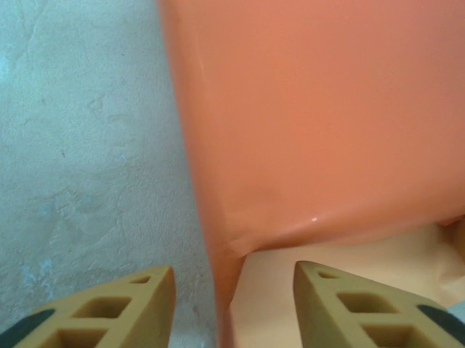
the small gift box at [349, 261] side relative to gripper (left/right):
right
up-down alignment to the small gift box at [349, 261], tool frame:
3.7 centimeters down
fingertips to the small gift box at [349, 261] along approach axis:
4.5 centimeters
